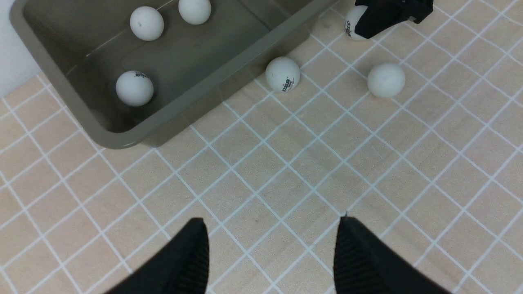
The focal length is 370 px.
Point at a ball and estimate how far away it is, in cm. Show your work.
Position in the image: (385, 80)
Opposite edges: (386, 63), (386, 97)
Size in pixels = 97 - 63 = 34 px
Actual size: about 3.8 cm
Depth = focal length * actual size / size in pixels = 370 * 3.8 / 34 = 41.4 cm
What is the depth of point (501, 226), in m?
0.37
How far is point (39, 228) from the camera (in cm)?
38.8
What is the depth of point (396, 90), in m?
0.40
